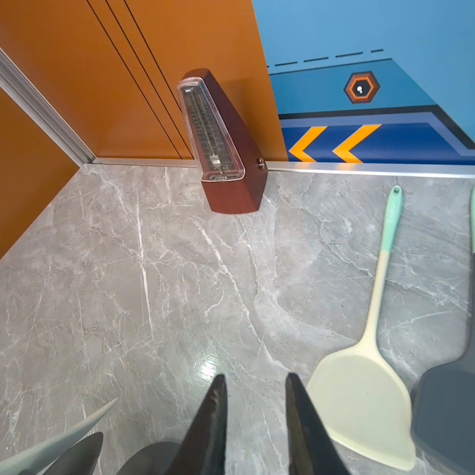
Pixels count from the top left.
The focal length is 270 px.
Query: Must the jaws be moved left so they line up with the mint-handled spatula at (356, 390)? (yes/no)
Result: No.
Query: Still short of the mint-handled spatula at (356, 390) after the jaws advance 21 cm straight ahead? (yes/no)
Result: No.
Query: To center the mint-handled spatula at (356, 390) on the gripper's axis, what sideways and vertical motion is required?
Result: Right by 9.9 cm and down by 16.3 cm.
